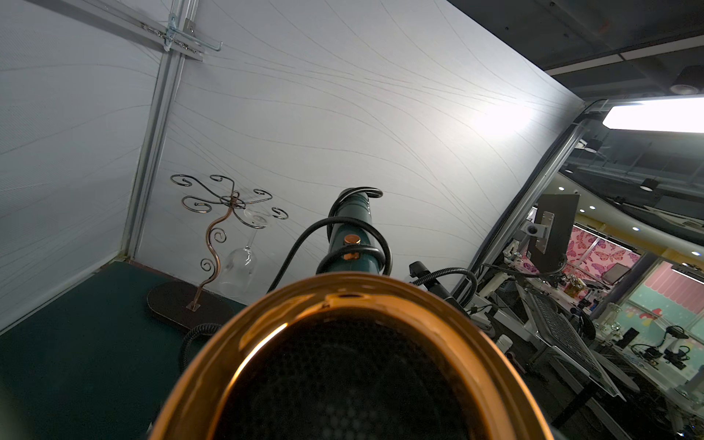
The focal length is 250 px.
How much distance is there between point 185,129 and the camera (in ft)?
2.155

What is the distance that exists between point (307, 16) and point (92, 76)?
44.6 cm

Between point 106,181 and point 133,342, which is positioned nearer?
point 133,342

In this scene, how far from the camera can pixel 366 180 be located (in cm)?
72.6

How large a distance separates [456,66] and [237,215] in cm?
66.9

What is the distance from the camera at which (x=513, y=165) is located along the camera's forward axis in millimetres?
738

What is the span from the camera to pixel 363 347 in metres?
0.069

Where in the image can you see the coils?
(375, 253)

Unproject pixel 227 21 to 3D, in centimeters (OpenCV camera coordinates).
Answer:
(-28.9, -42.8, 59.1)

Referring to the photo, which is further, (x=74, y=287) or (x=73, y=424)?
(x=74, y=287)

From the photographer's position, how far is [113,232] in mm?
659

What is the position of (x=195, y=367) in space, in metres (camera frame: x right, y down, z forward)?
(-0.037, 0.035, 0.059)

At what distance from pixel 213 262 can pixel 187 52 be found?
46.0 cm

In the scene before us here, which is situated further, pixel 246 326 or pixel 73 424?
pixel 73 424

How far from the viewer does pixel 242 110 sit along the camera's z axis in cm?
65.1

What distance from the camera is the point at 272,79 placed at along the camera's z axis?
633 millimetres

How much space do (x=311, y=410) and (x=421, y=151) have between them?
717mm

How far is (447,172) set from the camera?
0.733 m
